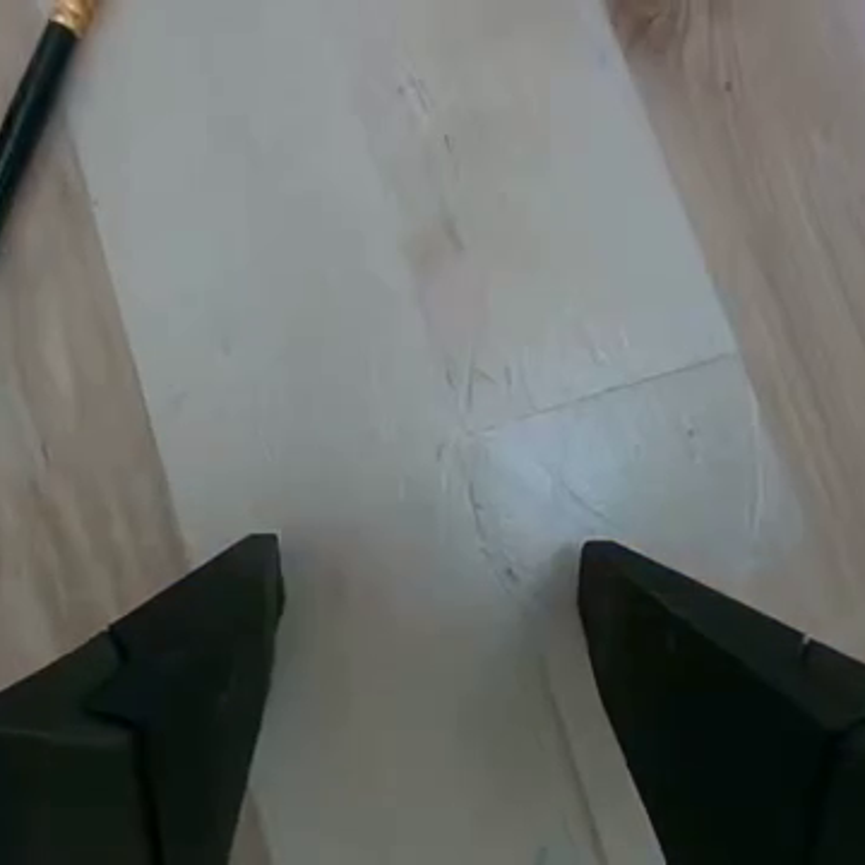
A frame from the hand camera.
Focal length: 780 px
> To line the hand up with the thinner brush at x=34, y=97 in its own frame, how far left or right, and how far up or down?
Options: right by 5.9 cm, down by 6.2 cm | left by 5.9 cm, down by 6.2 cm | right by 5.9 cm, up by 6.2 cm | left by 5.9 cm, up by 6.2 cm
left by 5.9 cm, up by 6.2 cm
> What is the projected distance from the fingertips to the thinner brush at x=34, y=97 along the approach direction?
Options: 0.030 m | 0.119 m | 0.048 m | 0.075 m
0.030 m
